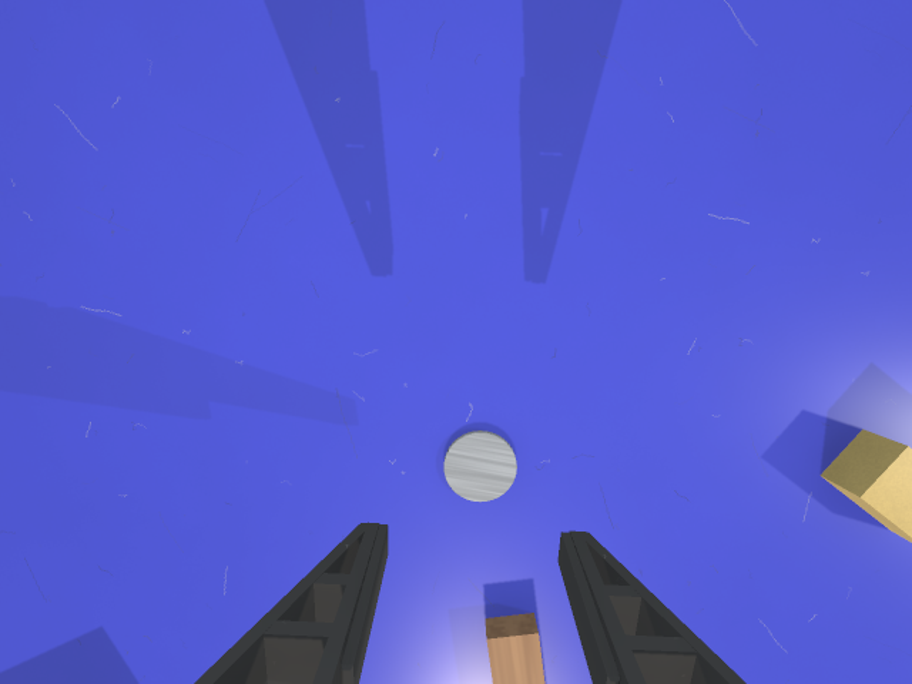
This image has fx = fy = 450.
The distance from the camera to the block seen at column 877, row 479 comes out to 13.1 centimetres.
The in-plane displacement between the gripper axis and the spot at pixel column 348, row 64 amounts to 3.6 centimetres left and 11.6 centimetres up.
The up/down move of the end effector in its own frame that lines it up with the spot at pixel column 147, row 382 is 2.2 centimetres up.
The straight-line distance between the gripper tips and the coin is 4.2 centimetres.
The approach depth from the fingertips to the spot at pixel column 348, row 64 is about 5.7 centimetres.
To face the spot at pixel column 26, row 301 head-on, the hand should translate 13.9 centimetres left and 4.8 centimetres up.
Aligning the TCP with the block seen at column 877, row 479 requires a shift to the right.
